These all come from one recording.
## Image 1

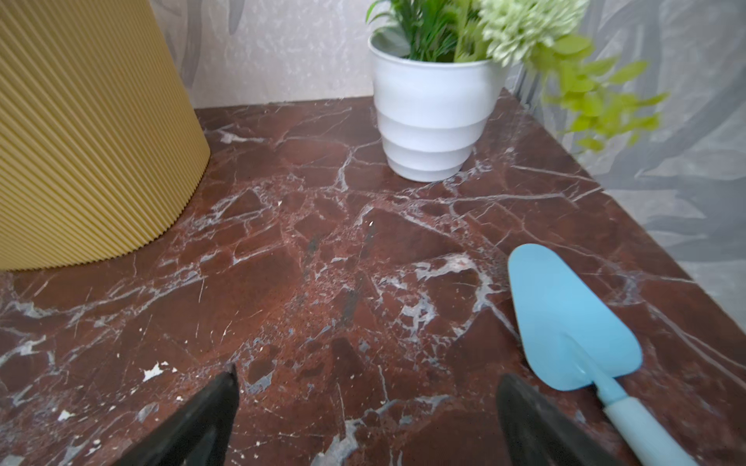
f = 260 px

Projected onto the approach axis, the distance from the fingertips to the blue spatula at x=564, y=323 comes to 7 centimetres.
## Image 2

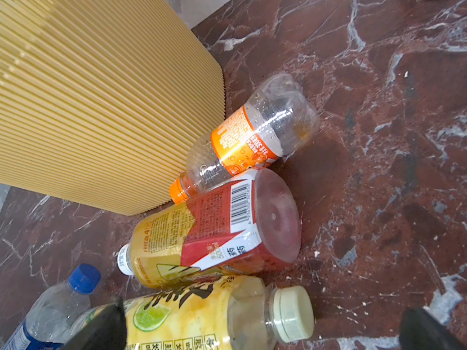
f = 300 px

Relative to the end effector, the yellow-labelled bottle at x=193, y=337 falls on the left.
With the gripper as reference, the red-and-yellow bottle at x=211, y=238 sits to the left.
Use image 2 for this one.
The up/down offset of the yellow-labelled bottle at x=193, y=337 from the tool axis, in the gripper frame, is 11 centimetres down.
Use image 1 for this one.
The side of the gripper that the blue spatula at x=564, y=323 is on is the right.
